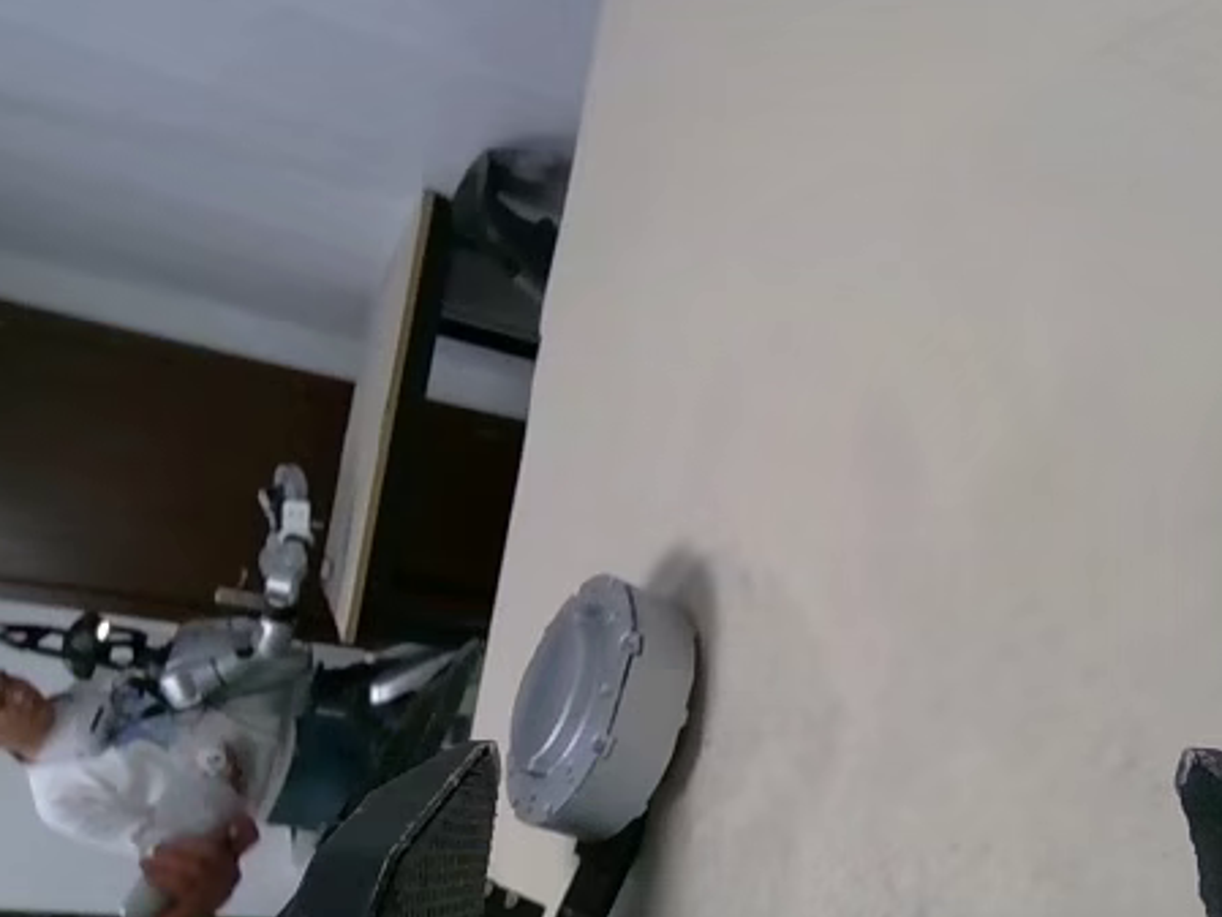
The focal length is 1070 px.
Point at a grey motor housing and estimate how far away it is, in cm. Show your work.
Pixel: (602, 706)
Opposite edges: (555, 827), (645, 591)
Apparent size = sqrt((645 - 555)^2 + (827 - 591)^2) = 253 px
Physical size ≈ 8.4 cm
Distance = focal length * physical size / apparent size = 1070 * 8.4 / 253 = 35.5 cm
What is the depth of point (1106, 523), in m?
0.182
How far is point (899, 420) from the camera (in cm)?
24.9
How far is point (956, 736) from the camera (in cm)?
21.1
